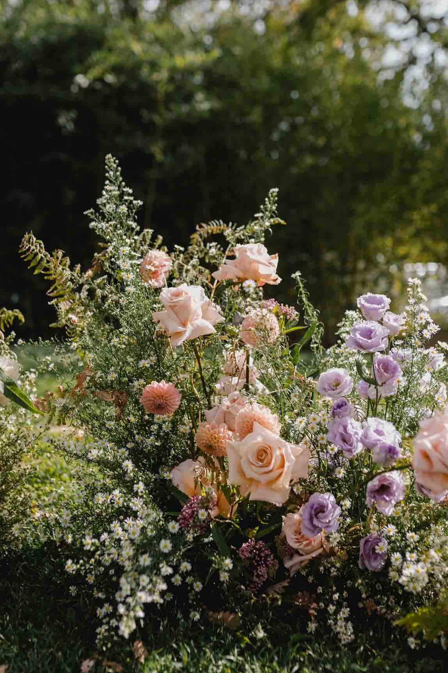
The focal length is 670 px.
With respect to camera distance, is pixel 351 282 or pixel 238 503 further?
pixel 351 282

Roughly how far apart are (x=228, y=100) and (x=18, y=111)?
2307 millimetres

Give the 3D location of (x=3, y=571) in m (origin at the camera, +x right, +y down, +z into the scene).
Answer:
(-0.81, 0.86, 2.47)

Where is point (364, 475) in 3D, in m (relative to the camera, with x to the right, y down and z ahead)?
(0.47, 0.47, 2.26)

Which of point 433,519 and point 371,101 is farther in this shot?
point 371,101

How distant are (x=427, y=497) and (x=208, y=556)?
0.77 metres

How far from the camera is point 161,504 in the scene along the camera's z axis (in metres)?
2.43

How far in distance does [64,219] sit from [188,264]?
16.6 ft

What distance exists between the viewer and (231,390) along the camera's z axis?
248 centimetres

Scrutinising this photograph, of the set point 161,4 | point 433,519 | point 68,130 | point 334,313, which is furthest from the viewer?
point 161,4

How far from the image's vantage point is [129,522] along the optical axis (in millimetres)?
2052

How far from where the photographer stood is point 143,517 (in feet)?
6.91

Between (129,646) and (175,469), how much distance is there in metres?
0.56

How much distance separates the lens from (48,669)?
186 cm

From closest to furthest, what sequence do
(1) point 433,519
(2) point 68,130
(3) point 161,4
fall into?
(1) point 433,519
(2) point 68,130
(3) point 161,4

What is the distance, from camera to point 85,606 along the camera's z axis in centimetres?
222

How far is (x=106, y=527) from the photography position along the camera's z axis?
238cm

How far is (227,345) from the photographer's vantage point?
8.15 feet

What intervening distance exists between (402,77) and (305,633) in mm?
7699

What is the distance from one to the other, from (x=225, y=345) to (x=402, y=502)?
82 centimetres

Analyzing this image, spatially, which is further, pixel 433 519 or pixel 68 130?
pixel 68 130

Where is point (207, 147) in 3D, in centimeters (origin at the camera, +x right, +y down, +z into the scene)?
(-19, -216, 755)

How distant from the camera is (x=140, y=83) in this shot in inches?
279
